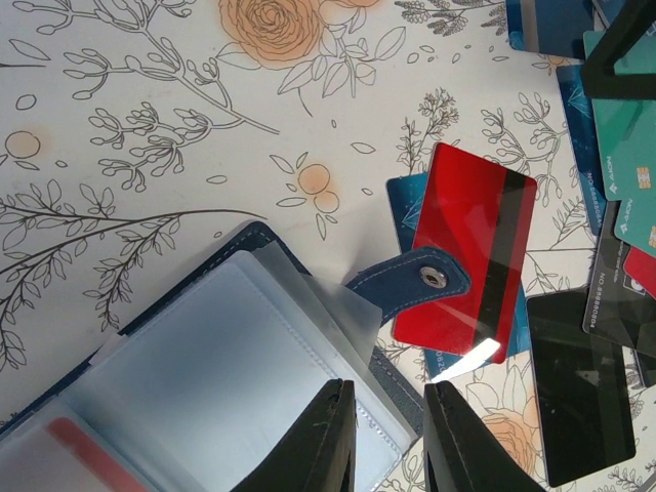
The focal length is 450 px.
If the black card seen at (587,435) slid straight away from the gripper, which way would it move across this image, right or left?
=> right
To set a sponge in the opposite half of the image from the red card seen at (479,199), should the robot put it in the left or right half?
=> left
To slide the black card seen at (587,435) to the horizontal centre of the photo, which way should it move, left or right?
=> left
